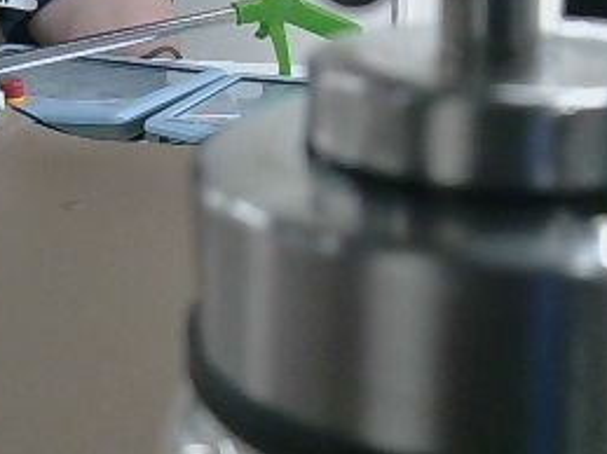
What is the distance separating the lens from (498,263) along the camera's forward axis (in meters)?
0.29

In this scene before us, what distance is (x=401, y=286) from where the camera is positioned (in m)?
0.29

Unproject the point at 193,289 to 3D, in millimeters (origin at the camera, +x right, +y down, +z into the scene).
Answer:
(-48, 27, 478)

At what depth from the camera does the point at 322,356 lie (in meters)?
0.30

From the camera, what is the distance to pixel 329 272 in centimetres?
30.1

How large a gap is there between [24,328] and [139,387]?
0.07m

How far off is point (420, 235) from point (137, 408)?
5.42 inches

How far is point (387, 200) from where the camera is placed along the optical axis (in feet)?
1.08

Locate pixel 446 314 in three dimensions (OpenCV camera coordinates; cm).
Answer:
(3.8, 2.4, 28.7)

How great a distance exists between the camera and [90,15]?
59.27 inches

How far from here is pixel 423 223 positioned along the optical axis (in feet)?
1.01

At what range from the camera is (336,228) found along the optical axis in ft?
1.02

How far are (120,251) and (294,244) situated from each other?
0.732 ft

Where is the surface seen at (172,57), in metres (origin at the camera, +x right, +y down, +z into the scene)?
(-0.159, -0.208, 1.349)

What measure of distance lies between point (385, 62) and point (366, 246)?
0.288 ft

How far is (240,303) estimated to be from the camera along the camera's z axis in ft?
1.08
